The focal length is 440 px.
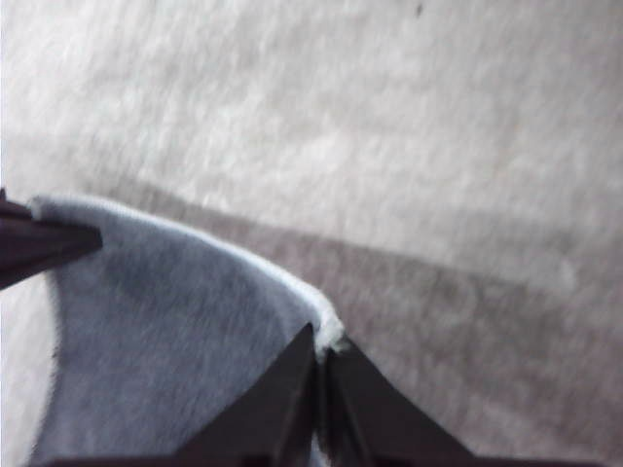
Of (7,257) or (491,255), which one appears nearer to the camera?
(491,255)

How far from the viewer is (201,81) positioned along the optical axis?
240mm

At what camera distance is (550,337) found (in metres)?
0.107

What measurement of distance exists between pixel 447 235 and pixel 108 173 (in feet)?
0.796

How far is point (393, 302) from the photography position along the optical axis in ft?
0.446

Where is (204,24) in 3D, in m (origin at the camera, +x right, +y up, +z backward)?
(-0.065, 0.118, -0.251)

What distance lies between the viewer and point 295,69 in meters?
0.191

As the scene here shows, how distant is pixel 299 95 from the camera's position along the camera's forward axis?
0.608 feet

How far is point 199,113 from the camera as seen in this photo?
234 mm

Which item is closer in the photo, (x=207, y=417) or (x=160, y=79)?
(x=207, y=417)

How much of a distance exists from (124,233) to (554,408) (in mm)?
204

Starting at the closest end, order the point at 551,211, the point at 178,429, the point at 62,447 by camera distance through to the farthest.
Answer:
the point at 551,211
the point at 178,429
the point at 62,447

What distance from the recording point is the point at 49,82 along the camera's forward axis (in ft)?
1.403

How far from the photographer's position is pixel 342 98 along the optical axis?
16.9 centimetres

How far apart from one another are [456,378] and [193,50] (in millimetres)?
225

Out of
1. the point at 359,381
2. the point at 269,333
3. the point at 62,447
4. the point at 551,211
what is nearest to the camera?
the point at 359,381

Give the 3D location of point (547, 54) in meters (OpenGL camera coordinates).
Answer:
(0.063, 0.049, -0.122)

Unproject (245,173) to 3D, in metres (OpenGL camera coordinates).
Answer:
(-0.033, 0.026, -0.197)

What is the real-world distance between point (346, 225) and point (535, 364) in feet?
0.237

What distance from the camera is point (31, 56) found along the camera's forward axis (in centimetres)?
49.7

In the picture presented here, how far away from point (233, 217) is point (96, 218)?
9.0 centimetres

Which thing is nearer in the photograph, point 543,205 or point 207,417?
point 543,205

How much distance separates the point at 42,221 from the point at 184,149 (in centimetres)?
8.2
